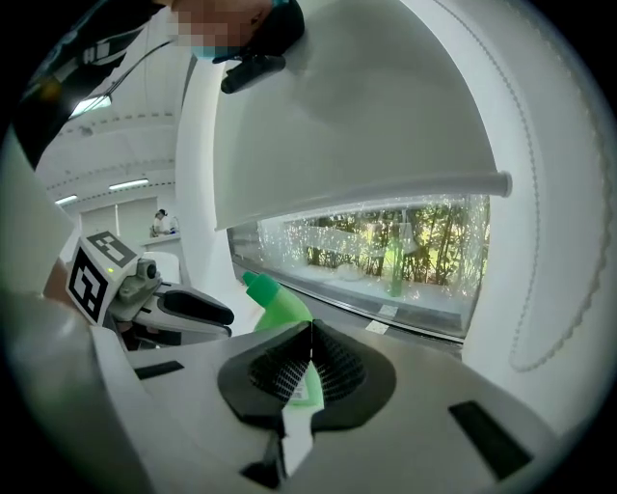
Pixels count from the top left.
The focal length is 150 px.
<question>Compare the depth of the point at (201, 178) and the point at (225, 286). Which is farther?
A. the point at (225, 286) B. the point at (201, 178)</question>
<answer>A</answer>
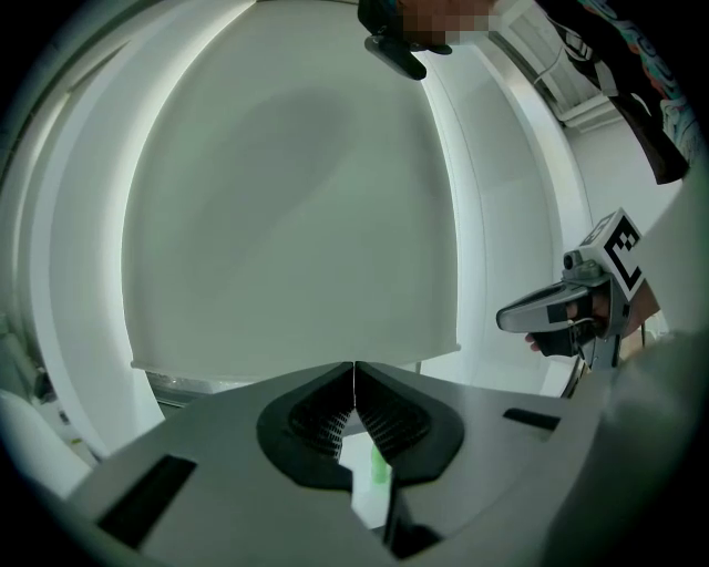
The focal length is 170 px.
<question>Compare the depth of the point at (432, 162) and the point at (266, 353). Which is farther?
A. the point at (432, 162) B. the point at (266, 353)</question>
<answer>A</answer>
